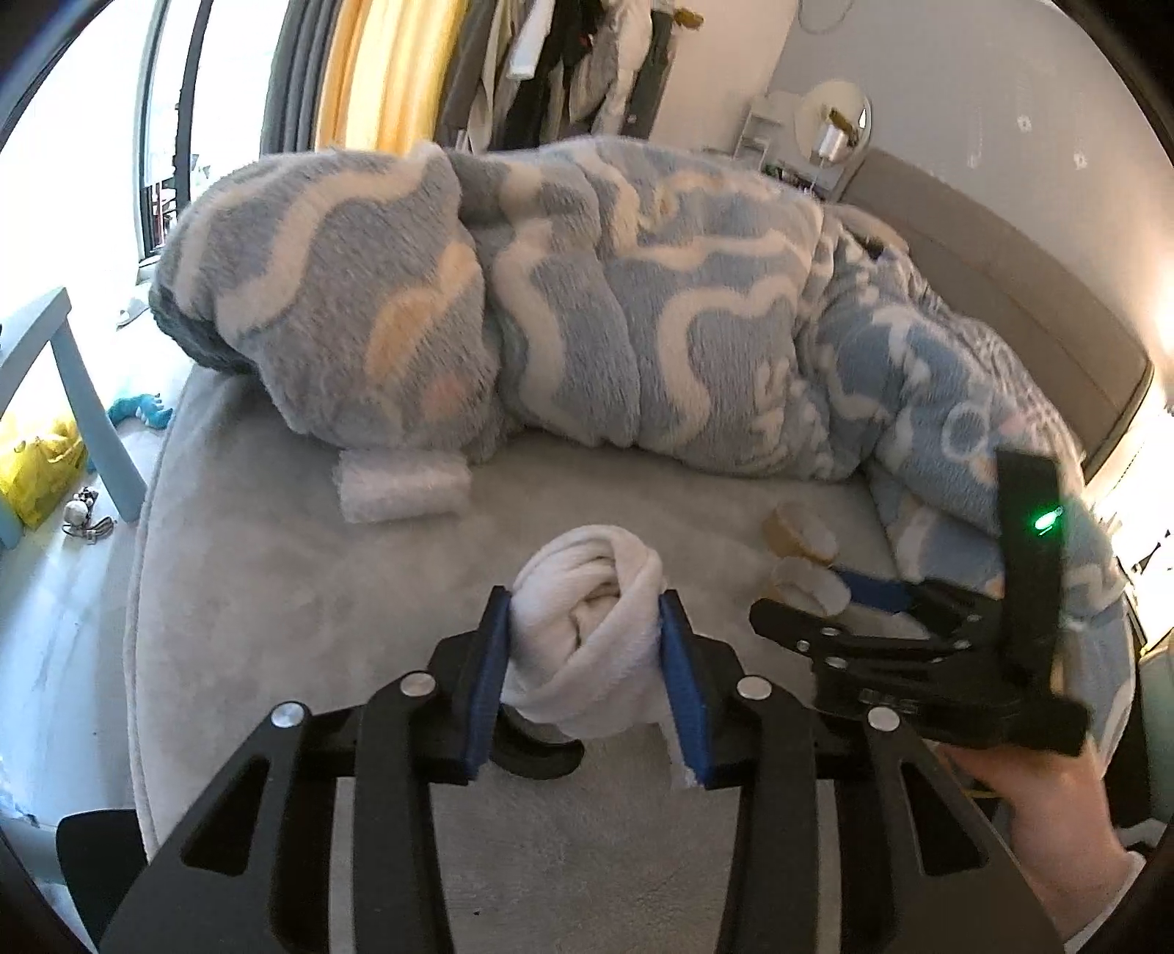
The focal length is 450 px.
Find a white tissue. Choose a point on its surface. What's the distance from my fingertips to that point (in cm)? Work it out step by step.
Where the fingertips would meet: at (582, 604), depth: about 13.1 cm
White tissue: at (381, 485), depth: about 18.1 cm
Ahead = object depth - fingertip depth = 18.1 - 13.1 = 5.0 cm
Right of the fingertips: about -8.7 cm
Down from the fingertips: about -3.5 cm
Distance = sqrt(ahead^2 + right^2 + down^2) = sqrt(5.0^2 + (-8.7)^2 + (-3.5)^2) = 10.6 cm
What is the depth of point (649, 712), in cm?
11.3
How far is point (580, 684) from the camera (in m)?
0.104
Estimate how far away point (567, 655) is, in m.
0.108
